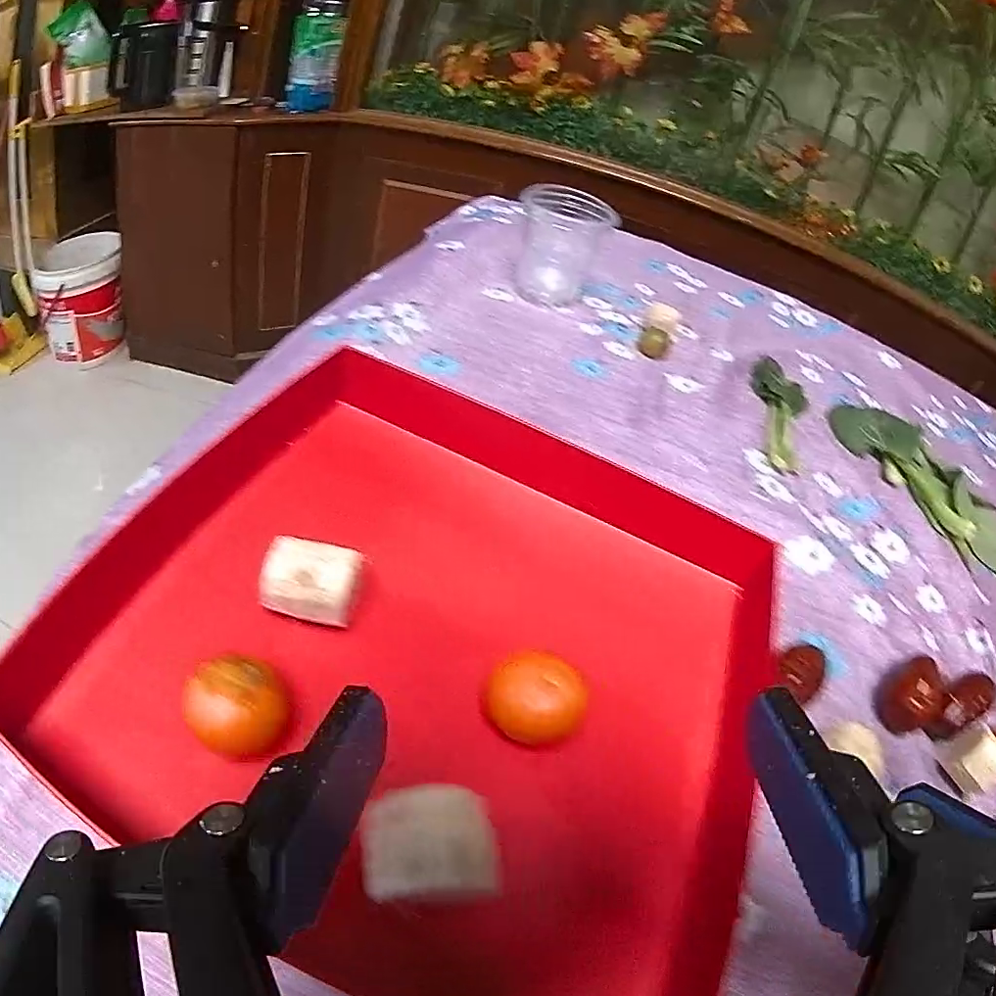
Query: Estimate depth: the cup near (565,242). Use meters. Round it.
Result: 0.42 meters
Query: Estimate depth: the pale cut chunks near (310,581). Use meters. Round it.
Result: 0.19 meters
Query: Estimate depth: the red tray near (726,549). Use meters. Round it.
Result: 0.28 meters
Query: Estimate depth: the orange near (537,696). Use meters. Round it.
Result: 0.19 meters
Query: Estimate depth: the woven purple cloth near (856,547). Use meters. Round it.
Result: 0.35 meters
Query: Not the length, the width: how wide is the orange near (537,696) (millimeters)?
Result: 34 millimeters
